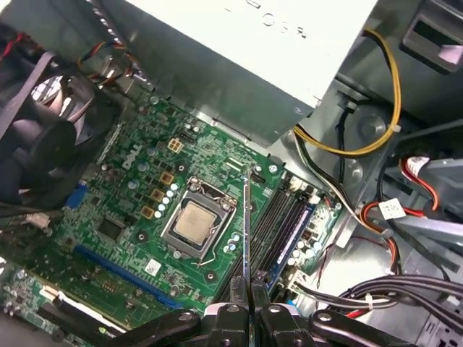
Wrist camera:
[request] If the robot finishes with the CPU socket and moves on to the fan, is its sideways motion in the image to the right or left?
[reply] left
[request] If a gripper meant to grasp the rightmost of the CPU socket or the fan in the image slipped onto the other one, which did it end up grasping?
[reply] the fan
[request] If someone denied that the CPU socket is nearer the camera than the fan, would they be right or wrong?
[reply] right
